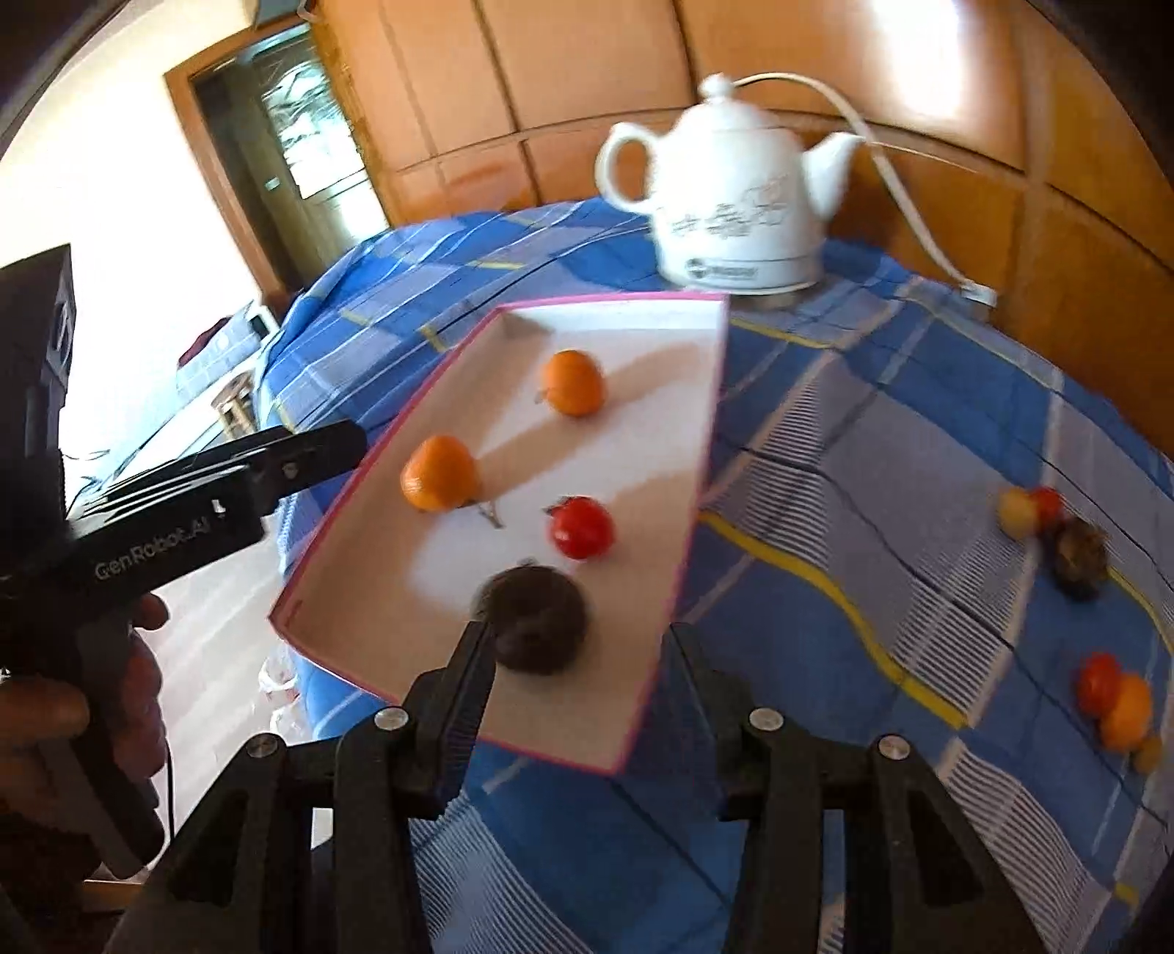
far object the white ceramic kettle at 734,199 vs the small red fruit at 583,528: The white ceramic kettle.
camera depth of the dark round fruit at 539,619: 162 mm.
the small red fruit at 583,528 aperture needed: 29 mm.
